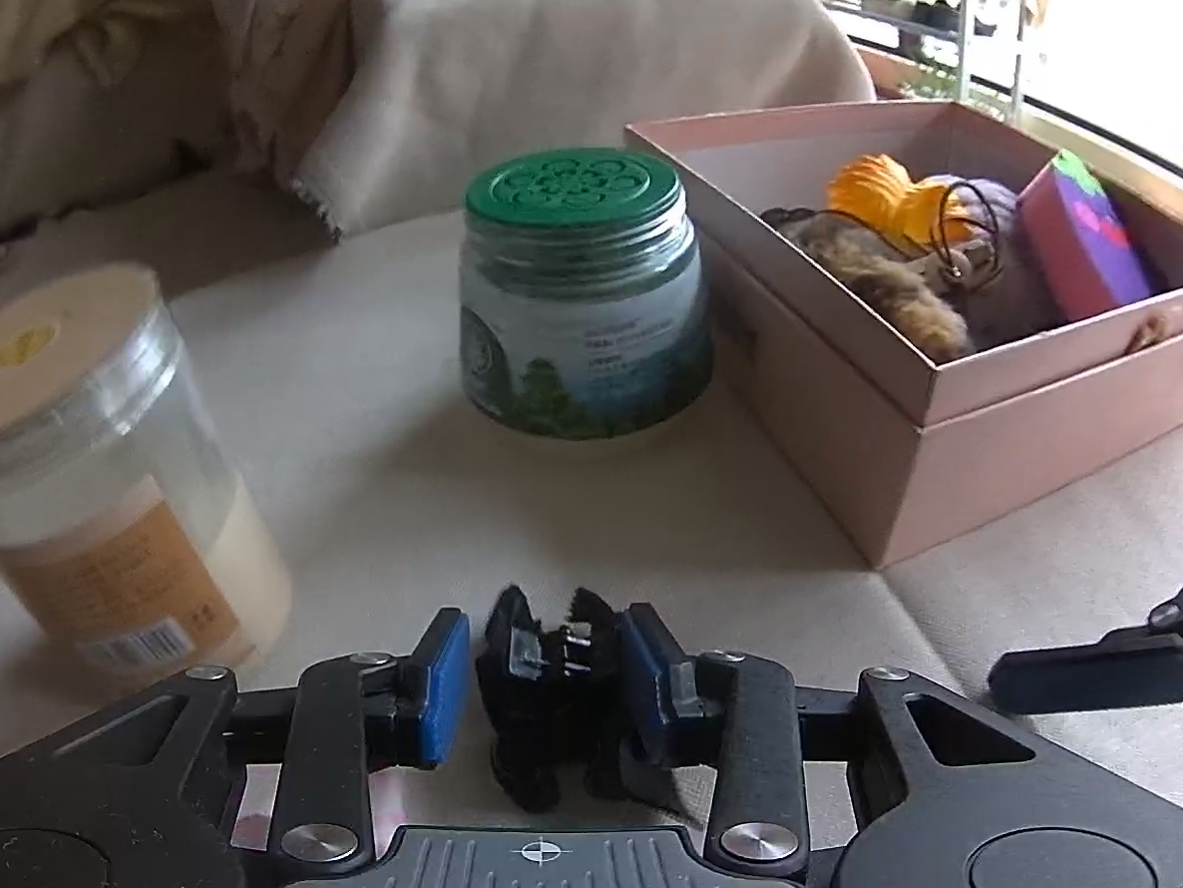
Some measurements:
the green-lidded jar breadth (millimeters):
73
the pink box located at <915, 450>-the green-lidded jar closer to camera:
pink box
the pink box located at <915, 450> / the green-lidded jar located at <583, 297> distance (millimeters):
98
